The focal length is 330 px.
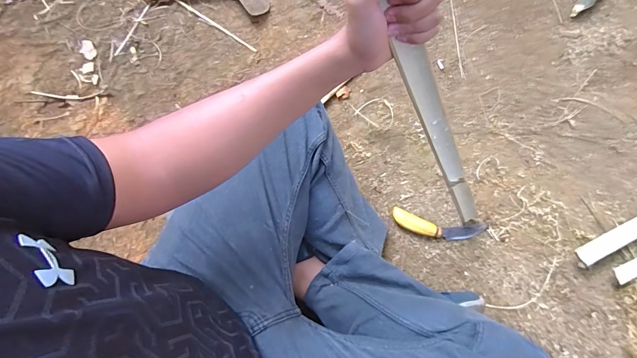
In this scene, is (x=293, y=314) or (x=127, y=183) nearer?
(x=127, y=183)

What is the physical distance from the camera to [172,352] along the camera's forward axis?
28.1cm

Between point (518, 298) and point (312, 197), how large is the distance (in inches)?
19.24

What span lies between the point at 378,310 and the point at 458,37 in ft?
2.51

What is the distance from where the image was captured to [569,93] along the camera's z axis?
80.9 centimetres

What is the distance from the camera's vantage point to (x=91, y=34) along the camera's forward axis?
40.24 inches

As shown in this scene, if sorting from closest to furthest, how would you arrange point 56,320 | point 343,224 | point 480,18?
point 56,320
point 343,224
point 480,18

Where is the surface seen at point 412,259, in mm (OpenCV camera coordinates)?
(206, 174, 722)

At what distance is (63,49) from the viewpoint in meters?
1.00

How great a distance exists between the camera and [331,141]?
57.9 cm

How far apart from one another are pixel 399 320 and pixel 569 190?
53.2 cm

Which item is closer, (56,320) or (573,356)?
(56,320)

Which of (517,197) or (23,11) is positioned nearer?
(517,197)

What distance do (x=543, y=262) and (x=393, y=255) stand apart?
316 millimetres

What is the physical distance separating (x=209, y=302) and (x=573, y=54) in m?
1.04

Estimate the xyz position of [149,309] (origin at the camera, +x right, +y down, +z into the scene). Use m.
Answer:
(-0.139, 0.108, 0.291)

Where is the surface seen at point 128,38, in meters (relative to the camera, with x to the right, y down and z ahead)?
(-0.550, -0.409, 0.987)

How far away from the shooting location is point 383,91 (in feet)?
2.86

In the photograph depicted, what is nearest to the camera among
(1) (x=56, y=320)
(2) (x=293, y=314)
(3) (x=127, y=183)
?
(1) (x=56, y=320)

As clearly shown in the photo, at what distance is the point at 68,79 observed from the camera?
0.97 m

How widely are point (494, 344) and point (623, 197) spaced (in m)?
0.56

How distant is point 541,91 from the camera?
82.0cm

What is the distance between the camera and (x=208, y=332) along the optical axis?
0.34 m
